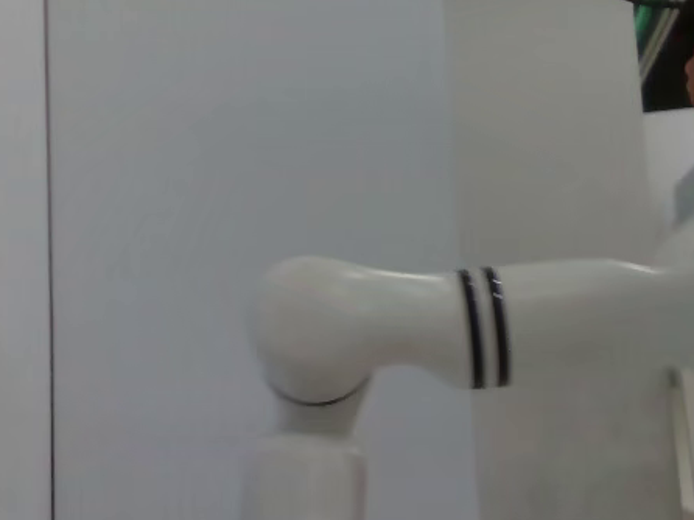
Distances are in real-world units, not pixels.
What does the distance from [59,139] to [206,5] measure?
191mm

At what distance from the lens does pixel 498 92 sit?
2003 mm

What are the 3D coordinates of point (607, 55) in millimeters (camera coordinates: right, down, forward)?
(546, -429, 1996)

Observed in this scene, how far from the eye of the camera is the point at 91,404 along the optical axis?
850 mm

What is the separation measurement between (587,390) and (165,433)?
1.067 m

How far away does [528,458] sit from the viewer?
170.5 cm

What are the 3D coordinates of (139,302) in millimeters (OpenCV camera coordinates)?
(-190, 39, 868)

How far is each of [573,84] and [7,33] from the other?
1393mm

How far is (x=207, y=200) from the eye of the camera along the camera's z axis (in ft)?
2.910

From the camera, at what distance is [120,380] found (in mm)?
854

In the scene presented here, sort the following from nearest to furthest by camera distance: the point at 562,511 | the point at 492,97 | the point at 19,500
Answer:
the point at 19,500
the point at 562,511
the point at 492,97

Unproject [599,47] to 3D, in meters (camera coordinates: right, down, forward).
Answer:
(0.531, -0.447, 2.002)

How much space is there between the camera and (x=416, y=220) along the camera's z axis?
88.4 centimetres

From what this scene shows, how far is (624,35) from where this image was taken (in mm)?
2000

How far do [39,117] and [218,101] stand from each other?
16.6 centimetres

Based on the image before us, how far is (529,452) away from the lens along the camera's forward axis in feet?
5.599

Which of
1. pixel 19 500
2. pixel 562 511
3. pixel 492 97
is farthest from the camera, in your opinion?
pixel 492 97

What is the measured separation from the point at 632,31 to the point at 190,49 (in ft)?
4.389

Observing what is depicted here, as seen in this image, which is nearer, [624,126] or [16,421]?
[16,421]

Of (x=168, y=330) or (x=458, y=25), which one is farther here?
(x=458, y=25)

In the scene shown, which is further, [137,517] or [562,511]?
[562,511]

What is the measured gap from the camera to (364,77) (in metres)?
0.910

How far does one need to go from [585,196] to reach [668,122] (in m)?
1.674
